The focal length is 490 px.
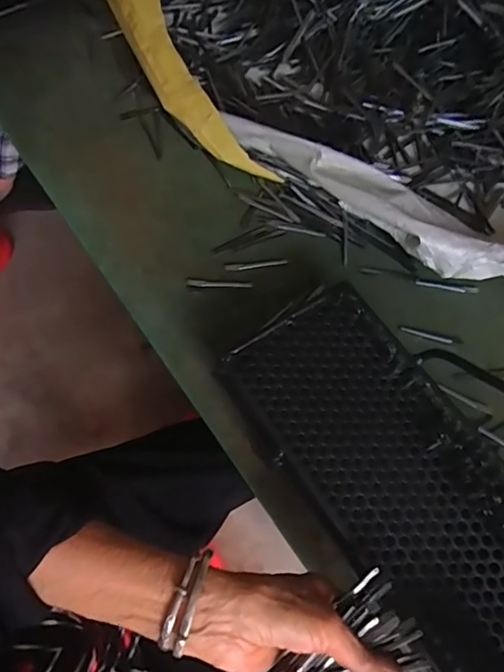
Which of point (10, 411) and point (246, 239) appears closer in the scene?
point (246, 239)

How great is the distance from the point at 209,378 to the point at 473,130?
17.12 inches

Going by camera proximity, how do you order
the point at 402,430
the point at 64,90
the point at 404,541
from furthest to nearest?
the point at 64,90 > the point at 402,430 > the point at 404,541

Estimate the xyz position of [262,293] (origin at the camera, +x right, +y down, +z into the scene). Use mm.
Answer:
(10, -44, 525)

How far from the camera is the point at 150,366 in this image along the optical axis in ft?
3.50

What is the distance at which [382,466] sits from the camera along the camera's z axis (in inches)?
15.31

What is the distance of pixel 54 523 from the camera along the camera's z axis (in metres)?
0.29

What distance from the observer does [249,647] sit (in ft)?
0.93

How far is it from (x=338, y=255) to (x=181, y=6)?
0.42m

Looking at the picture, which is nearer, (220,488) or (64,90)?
(220,488)

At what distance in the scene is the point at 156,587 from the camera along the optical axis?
0.930ft

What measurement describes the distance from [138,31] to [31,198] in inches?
31.40

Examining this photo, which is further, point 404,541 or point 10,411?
point 10,411

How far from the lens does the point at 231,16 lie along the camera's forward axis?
668 millimetres

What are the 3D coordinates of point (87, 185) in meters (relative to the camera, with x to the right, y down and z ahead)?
(-0.195, -0.177, 0.581)

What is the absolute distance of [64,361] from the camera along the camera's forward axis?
3.644 feet

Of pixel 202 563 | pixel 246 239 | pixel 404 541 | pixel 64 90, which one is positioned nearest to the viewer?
pixel 202 563

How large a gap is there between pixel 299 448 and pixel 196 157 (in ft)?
1.24

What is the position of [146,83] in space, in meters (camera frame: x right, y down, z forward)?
(-0.132, -0.312, 0.619)

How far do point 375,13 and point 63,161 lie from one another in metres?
0.43

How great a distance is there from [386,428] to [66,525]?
255 millimetres

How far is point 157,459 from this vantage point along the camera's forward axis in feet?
1.68

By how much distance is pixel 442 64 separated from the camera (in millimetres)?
628
